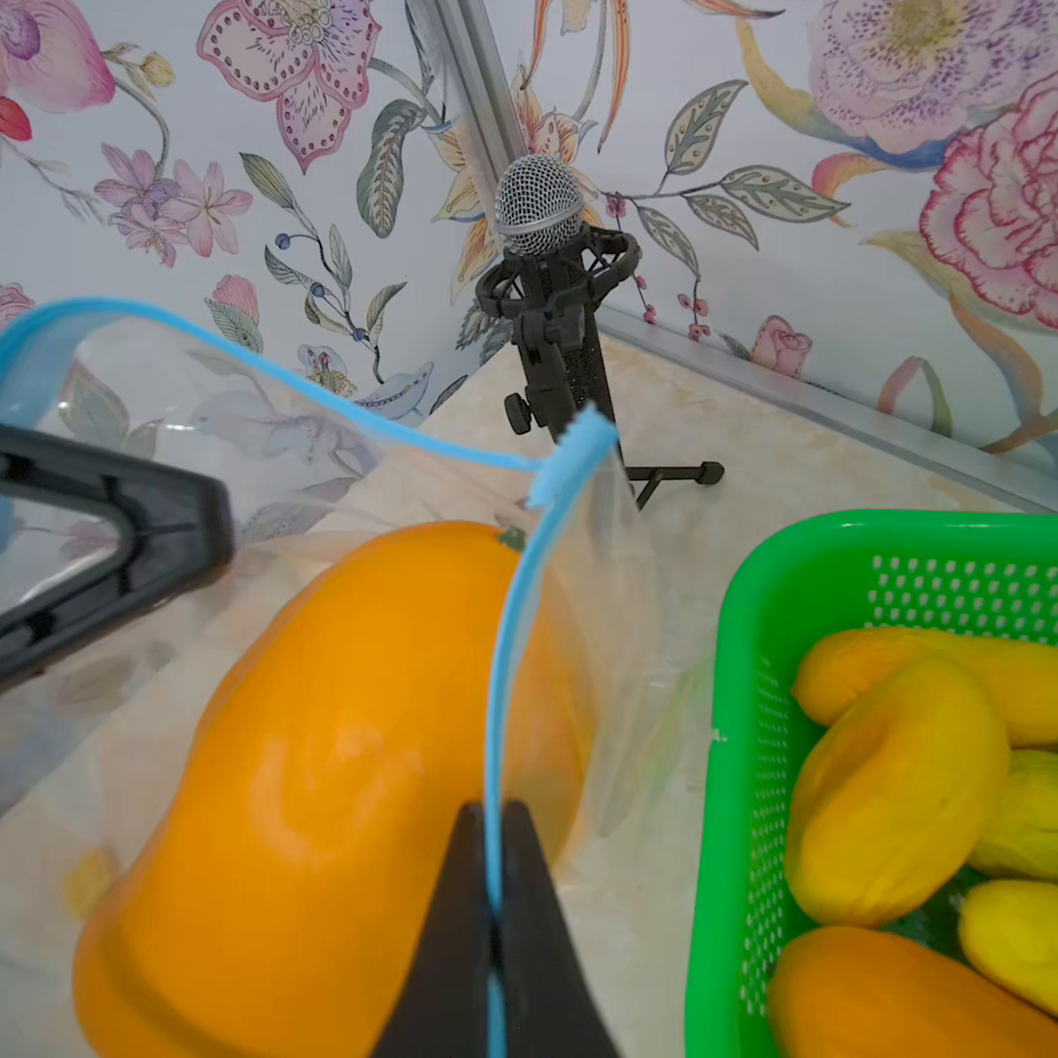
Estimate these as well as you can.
**For this image, determine the depth of the mango seen at x=897, y=791.
(A) 23.1 cm (B) 13.3 cm (C) 7.6 cm**
(A) 23.1 cm

**real length of the mango seen at x=897, y=791?
(A) 10.7 cm (B) 18.8 cm (C) 32.9 cm**
(A) 10.7 cm

